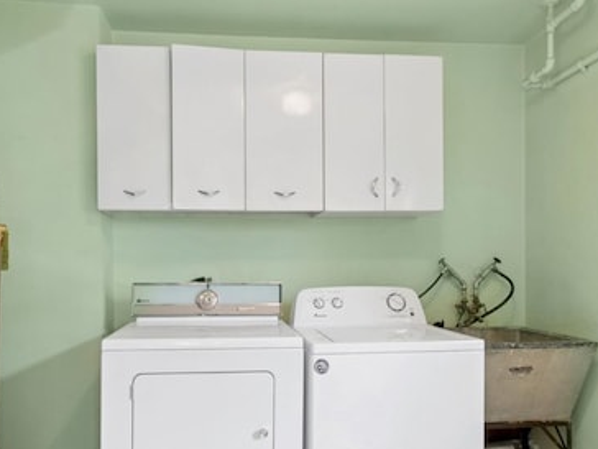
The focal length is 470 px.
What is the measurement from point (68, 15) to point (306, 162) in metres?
1.37

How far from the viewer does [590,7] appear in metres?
2.39

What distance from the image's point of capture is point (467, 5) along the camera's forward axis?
2.49 metres

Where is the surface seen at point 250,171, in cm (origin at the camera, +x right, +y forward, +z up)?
(-23, 225, 24)

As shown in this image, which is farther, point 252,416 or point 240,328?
point 240,328

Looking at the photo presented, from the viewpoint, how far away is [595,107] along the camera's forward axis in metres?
2.34

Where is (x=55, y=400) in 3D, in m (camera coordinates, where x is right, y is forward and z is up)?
(-1.21, 2.23, -0.87)

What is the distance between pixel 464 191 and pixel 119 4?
2.11 m

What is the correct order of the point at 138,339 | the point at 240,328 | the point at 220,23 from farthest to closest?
1. the point at 220,23
2. the point at 240,328
3. the point at 138,339

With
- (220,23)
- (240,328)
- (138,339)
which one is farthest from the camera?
(220,23)

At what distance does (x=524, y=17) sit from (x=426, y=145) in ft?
2.99

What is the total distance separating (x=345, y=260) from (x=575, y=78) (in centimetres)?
148

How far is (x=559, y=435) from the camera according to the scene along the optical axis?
8.00 feet

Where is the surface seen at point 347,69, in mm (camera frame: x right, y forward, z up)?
(226, 2346, 732)

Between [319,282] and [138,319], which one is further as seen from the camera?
[319,282]

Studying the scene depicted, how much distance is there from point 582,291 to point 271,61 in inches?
73.8

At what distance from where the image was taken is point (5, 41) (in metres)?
2.32

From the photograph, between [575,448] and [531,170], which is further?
[531,170]

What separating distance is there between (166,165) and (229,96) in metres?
0.43

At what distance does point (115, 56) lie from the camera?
7.22 feet

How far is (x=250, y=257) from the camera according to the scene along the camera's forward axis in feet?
8.59

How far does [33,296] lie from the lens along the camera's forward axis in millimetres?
2235

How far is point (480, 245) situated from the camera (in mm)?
2842
